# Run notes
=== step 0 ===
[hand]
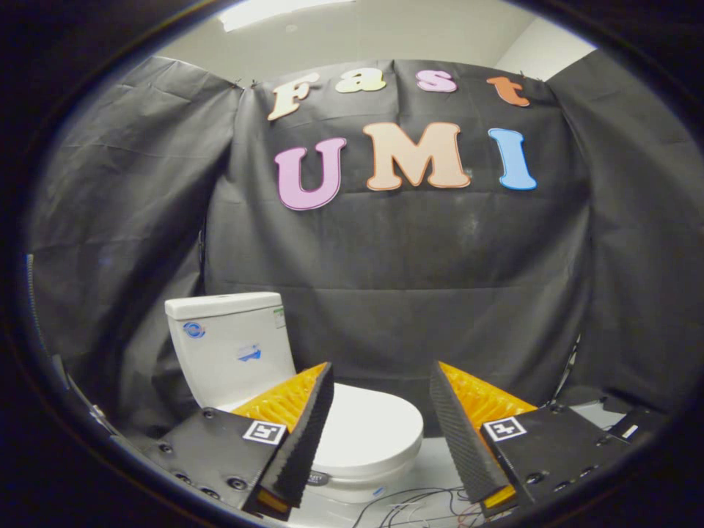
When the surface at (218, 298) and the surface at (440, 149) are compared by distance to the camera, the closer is the surface at (218, 298).
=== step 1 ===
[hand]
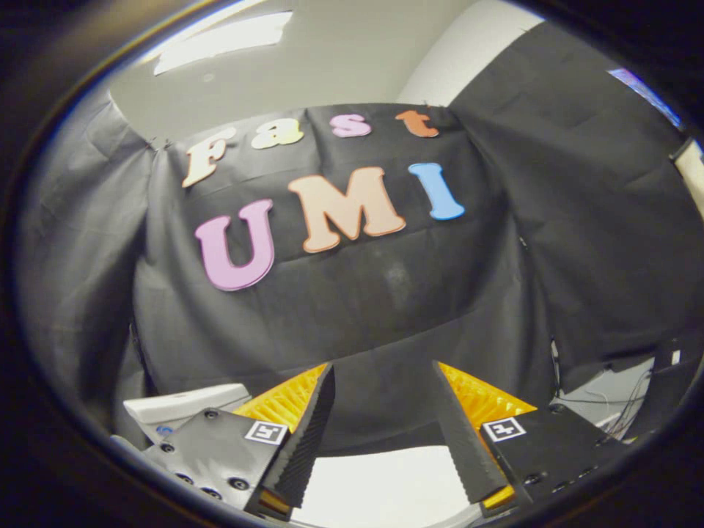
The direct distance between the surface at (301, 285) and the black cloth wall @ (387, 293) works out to 26.6 centimeters.
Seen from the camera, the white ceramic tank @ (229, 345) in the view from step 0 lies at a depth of 55.0 centimeters.
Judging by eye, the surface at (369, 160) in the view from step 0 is 76.0 centimeters from the camera.
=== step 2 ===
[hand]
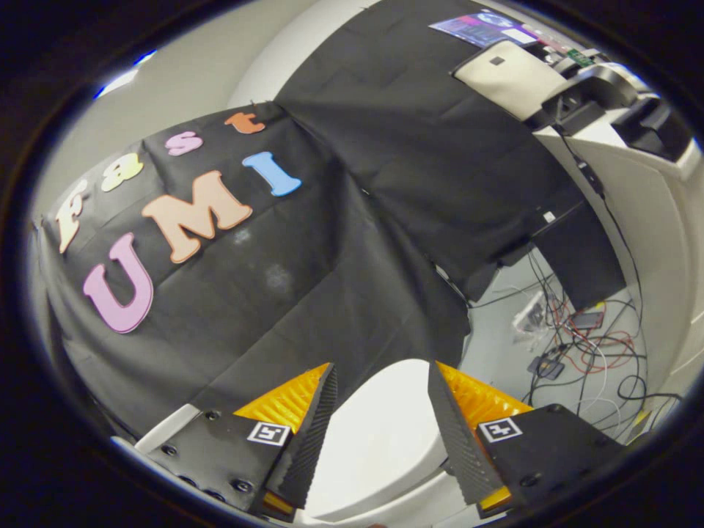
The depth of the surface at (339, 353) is 78.5 centimeters.
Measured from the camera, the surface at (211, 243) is 71.5 centimeters away.
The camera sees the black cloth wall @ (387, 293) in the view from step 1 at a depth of 72.8 centimeters.
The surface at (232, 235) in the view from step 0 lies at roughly 88.8 centimeters from the camera.
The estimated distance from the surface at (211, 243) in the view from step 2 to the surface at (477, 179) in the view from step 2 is 103.2 centimeters.
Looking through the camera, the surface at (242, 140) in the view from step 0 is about 89.3 centimeters away.
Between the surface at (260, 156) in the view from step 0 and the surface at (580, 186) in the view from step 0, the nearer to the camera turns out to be the surface at (580, 186) in the view from step 0.
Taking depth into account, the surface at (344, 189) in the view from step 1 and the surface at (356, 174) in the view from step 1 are 8.8 centimeters apart.
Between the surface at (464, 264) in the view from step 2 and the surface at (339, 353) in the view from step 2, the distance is 75.5 centimeters.
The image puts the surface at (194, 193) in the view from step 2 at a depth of 72.7 centimeters.
